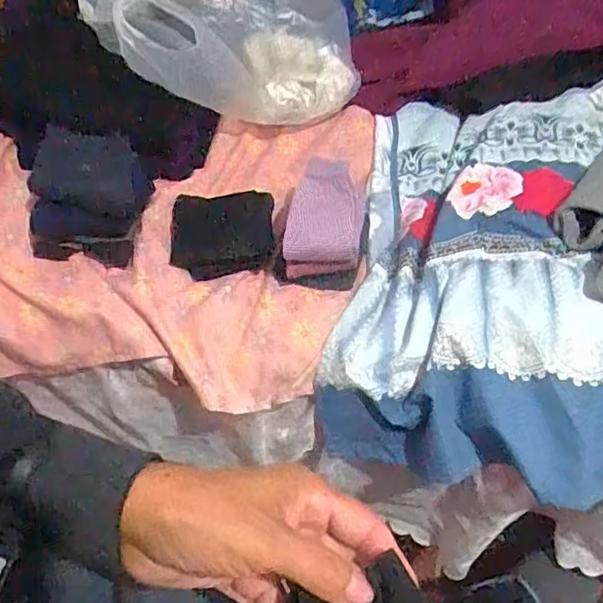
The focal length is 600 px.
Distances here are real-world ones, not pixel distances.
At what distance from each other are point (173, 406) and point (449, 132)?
19.41 inches

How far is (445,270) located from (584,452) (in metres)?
0.221

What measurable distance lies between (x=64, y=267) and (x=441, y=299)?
16.44 inches

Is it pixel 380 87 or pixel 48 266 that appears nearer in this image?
pixel 48 266

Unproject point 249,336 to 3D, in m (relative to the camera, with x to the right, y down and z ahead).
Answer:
(-0.056, 0.038, 0.640)

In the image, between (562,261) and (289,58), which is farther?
(289,58)

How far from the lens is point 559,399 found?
1.846ft

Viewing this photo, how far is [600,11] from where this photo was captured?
74.8cm

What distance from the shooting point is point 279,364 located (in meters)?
0.629

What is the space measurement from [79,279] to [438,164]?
1.472 feet

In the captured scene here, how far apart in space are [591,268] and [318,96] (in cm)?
40.3

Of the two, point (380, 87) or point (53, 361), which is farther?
point (380, 87)

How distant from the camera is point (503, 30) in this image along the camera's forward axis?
30.47 inches

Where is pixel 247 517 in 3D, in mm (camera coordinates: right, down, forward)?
(-26, 105, 291)

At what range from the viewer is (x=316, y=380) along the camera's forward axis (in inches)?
24.30

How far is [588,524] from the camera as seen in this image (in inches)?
26.60

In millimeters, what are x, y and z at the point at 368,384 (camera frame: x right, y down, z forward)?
(67, 83, 599)

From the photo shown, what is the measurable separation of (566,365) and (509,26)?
0.464 m

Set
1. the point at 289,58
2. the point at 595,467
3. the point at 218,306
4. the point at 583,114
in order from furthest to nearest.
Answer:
the point at 289,58, the point at 583,114, the point at 218,306, the point at 595,467

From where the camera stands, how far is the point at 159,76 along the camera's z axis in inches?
27.22

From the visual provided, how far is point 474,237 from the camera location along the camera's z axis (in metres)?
0.652

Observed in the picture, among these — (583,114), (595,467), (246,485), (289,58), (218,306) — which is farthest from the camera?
(289,58)

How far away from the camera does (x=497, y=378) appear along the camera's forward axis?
1.885 ft
